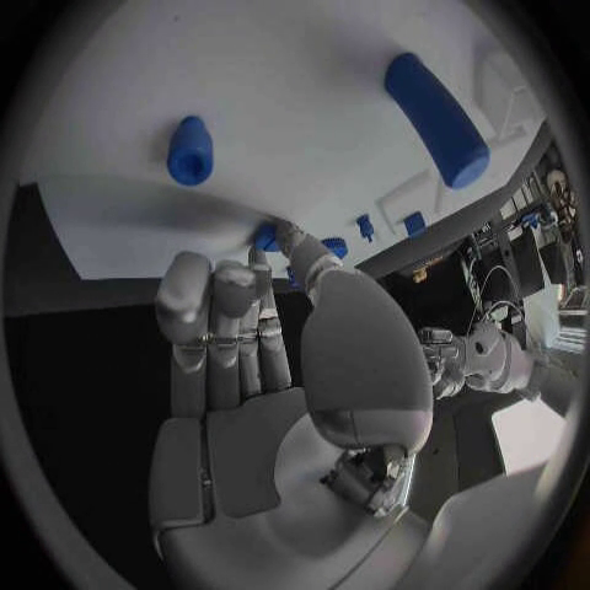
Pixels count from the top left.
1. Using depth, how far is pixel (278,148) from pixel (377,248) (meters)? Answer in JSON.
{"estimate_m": 0.245}
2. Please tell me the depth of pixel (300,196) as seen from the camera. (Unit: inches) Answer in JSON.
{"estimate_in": 4.1}
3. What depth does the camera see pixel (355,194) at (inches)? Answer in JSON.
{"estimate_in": 4.5}
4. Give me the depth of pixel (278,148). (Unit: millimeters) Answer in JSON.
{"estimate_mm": 66}
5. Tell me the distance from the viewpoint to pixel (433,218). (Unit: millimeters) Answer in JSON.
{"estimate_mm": 182}
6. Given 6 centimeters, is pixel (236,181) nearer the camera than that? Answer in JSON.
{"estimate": false}
